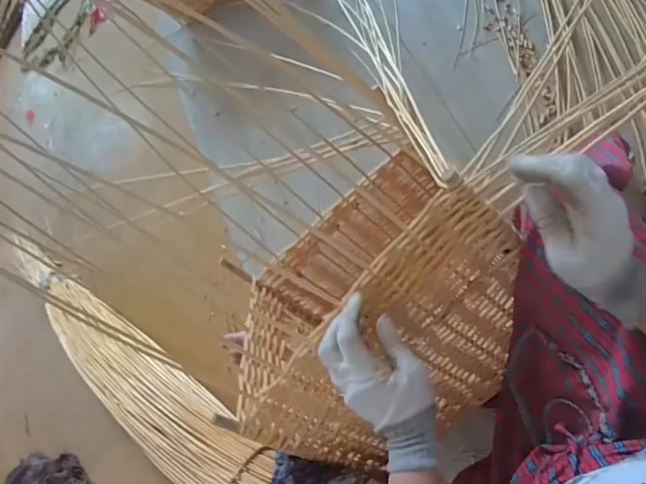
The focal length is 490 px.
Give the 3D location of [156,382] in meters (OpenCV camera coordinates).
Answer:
(-0.438, 0.334, 1.163)

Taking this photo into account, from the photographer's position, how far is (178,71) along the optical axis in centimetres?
152.5

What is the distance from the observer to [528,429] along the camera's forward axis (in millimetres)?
574

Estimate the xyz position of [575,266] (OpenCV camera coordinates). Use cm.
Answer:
(20.5, 1.5, 36.3)

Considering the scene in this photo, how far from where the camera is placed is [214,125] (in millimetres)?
1381

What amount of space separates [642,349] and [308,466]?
0.47 m

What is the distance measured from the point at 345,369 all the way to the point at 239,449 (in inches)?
25.77

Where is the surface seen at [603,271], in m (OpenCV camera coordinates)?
(0.225, 0.018, 0.348)

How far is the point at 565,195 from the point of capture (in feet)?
1.11

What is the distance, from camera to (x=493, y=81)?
0.93m

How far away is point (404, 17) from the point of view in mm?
1046

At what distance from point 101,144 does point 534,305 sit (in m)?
1.53

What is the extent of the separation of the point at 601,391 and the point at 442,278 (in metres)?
0.21

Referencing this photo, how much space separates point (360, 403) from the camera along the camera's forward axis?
46.2cm

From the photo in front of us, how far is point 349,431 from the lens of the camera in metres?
0.64

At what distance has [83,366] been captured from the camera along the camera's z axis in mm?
1299
